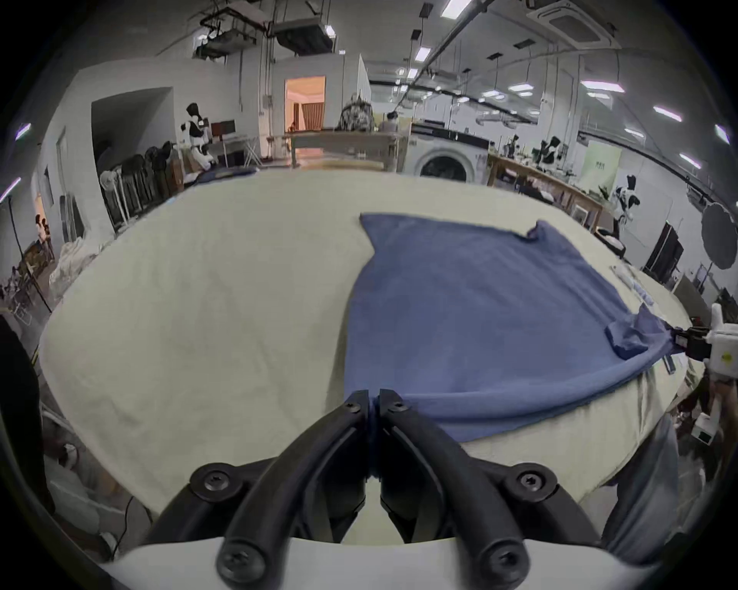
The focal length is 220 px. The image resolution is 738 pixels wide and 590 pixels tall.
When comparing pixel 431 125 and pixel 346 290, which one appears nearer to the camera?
pixel 346 290

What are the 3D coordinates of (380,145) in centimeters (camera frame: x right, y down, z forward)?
(8.3, -108.5, 134.4)

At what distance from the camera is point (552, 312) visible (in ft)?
0.943

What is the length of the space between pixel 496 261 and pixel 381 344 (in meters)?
0.297

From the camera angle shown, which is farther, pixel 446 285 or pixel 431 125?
pixel 431 125

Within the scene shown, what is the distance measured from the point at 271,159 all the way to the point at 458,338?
6.106 m

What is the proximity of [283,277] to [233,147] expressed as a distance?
18.714ft

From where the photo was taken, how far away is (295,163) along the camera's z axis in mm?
1557

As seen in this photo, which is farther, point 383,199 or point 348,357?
point 383,199

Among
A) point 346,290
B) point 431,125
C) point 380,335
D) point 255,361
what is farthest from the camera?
point 431,125

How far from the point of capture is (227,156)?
11.939 feet

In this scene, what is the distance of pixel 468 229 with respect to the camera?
44.9cm

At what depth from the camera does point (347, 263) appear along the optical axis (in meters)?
0.330

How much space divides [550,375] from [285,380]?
30.1cm

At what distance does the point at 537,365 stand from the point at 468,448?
0.543 ft

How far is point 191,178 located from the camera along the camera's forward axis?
7.648ft

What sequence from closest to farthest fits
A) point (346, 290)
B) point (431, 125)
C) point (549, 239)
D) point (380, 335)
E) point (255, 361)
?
point (255, 361)
point (380, 335)
point (346, 290)
point (549, 239)
point (431, 125)

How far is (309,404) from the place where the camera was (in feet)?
0.588

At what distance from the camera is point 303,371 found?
0.202 m

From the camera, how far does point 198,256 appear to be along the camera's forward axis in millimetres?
311

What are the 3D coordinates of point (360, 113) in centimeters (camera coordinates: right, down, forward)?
(-6.2, -133.2, 124.5)

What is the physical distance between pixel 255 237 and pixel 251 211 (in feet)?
0.471

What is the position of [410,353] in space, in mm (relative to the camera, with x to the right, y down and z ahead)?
(45, 63, 228)
